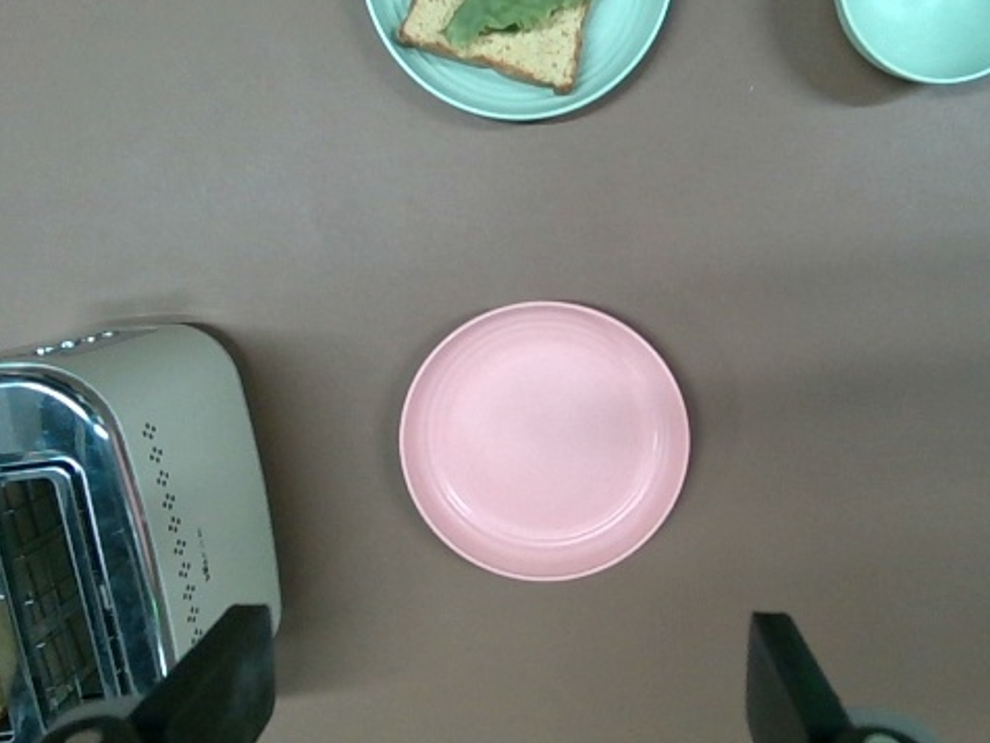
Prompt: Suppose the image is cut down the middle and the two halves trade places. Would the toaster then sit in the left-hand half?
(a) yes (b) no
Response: (b)

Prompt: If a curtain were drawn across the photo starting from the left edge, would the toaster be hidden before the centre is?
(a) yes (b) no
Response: (a)

